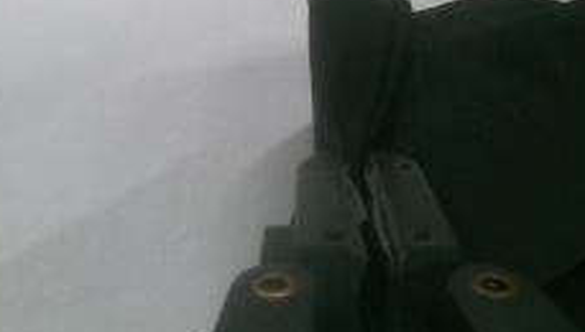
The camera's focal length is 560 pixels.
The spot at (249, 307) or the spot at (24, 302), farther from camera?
The spot at (24, 302).
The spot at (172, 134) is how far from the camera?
17 cm.
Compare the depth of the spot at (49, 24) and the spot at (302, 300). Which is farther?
The spot at (49, 24).
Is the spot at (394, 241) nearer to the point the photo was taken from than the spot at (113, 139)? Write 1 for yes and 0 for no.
1
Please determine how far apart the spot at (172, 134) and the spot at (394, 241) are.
11 cm.
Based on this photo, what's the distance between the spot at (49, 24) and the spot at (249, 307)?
16 cm.
